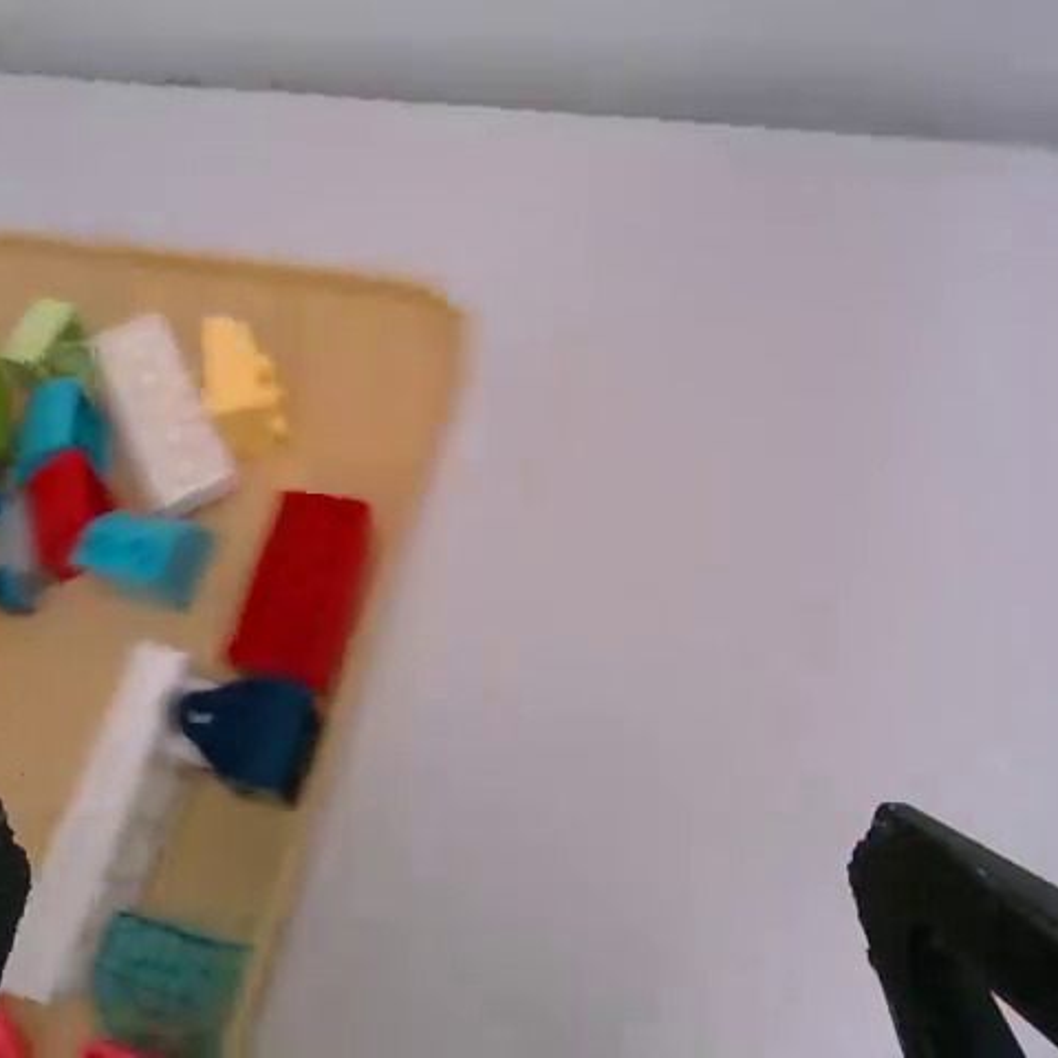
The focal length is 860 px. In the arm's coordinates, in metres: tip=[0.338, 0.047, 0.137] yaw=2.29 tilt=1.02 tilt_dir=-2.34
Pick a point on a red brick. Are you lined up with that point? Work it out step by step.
Red brick: at (303, 587)
Where the gripper would land if it went straight down: (517, 980)
Offset right in the picture ≈ -0.061 m
Offset up in the picture ≈ 0.112 m
Picture right, in the arm's axes = (cos(yaw), sin(yaw)) = (cos(2.29), sin(2.29)) = (-0.659, 0.752)
Picture up, in the arm's axes = (-sin(yaw), cos(yaw)) = (-0.752, -0.659)
Move = offset right · picture right + offset up · picture up = -0.061 · (-0.659, 0.752) + 0.112 · (-0.752, -0.659) = (-0.044, -0.120) m
New position = tip + move = (0.338, 0.047) + (-0.044, -0.120) = (0.294, -0.073) m
Length of the move = √((-0.044)² + (-0.120)²) = 0.128 m
Lined up (within 0.02 m)? 0.128 ≥ 0.02, so no
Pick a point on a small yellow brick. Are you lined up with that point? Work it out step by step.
Small yellow brick: at (243, 382)
Where the gripper would land if it went straight down: (517, 980)
Offset right in the picture ≈ -0.086 m
Offset up in the picture ≈ 0.192 m
Picture right, in the arm's axes = (cos(yaw), sin(yaw)) = (cos(2.29), sin(2.29)) = (-0.659, 0.752)
Picture up, in the arm's axes = (-sin(yaw), cos(yaw)) = (-0.752, -0.659)
Move = offset right · picture right + offset up · picture up = -0.086 · (-0.659, 0.752) + 0.192 · (-0.752, -0.659) = (-0.088, -0.191) m
New position = tip + move = (0.338, 0.047) + (-0.088, -0.191) = (0.250, -0.144) m
Length of the move = √((-0.088)² + (-0.191)²) = 0.210 m
Lined up (within 0.02 m)? 0.210 ≥ 0.02, so no
